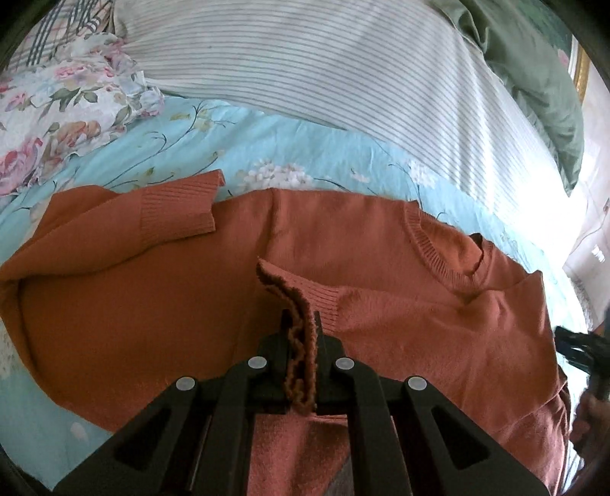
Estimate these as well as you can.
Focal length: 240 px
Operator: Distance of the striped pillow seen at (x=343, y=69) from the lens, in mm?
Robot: about 260 mm
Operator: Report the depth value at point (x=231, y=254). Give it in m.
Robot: about 0.166 m
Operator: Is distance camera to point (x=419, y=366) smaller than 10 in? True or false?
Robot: true
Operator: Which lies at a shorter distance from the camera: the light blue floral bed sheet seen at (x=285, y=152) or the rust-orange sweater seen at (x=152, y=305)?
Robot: the rust-orange sweater
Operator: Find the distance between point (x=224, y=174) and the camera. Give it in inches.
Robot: about 8.5 in
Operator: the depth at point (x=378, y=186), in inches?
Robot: about 10.9 in
